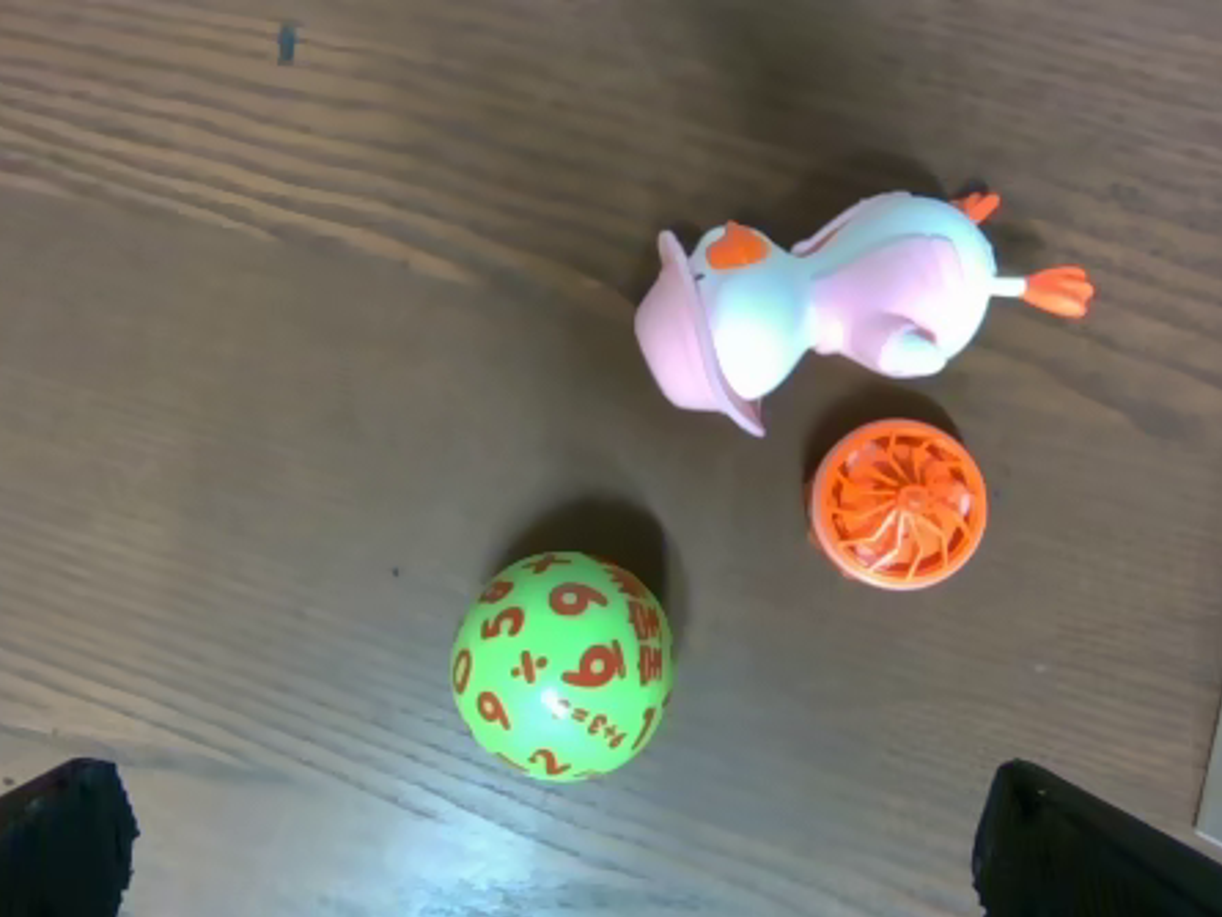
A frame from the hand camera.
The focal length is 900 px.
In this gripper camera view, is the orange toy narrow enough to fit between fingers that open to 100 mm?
Yes
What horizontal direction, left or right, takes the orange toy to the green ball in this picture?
left
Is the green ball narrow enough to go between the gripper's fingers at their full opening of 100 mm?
Yes
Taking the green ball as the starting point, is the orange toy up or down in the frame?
up
